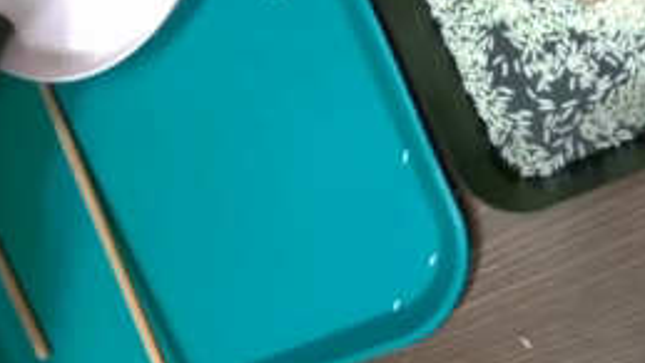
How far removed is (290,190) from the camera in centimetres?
38.9

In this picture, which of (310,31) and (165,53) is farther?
(165,53)

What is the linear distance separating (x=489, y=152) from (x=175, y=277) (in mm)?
175

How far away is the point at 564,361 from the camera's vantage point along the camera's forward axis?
0.354 metres

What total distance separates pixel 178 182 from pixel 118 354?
0.104 metres

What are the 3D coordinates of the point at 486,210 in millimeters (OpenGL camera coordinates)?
(72, -12, -358)

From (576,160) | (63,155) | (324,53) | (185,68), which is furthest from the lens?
(63,155)

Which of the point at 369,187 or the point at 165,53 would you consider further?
the point at 165,53

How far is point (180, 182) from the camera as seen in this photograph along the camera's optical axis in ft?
1.351

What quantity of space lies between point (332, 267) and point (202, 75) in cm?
11.4

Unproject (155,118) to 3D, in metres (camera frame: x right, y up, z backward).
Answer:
(-0.086, 0.033, -0.413)

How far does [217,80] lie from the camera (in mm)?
396

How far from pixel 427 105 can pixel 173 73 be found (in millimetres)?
132

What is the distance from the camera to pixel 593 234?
1.123 ft

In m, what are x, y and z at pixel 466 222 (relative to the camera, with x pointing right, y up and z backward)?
(0.064, -0.018, -0.362)

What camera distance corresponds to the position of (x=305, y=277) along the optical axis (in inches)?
15.45

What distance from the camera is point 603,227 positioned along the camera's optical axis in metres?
0.341

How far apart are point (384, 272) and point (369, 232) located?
0.064 ft

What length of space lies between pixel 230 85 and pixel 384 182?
90 millimetres

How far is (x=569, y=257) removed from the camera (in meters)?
0.348

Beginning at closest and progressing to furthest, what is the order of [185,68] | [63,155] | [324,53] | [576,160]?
1. [576,160]
2. [324,53]
3. [185,68]
4. [63,155]

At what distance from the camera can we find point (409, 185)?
36.7 cm

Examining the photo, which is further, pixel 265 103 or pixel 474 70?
pixel 265 103
